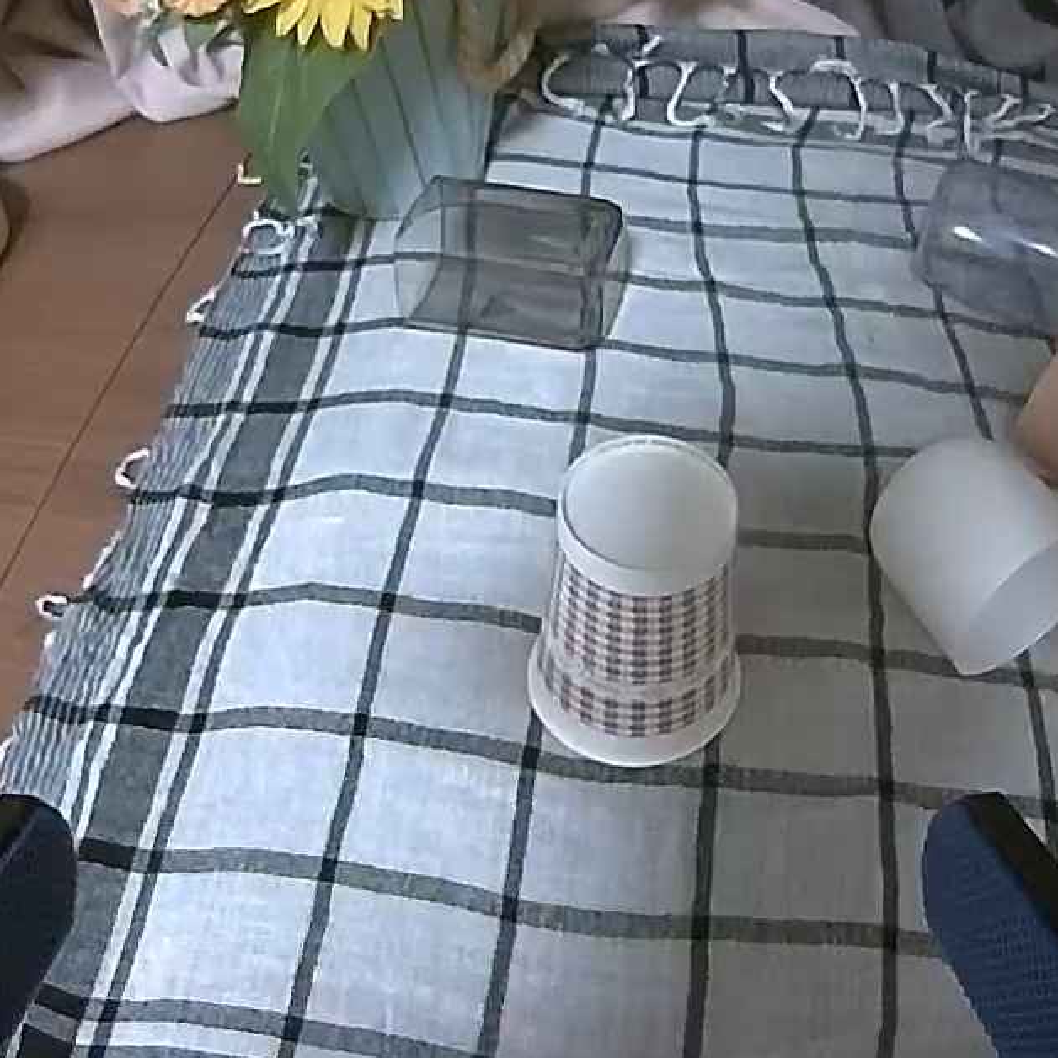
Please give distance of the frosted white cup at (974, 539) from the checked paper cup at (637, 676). 4.7 inches
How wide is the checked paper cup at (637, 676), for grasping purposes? 2.1 inches
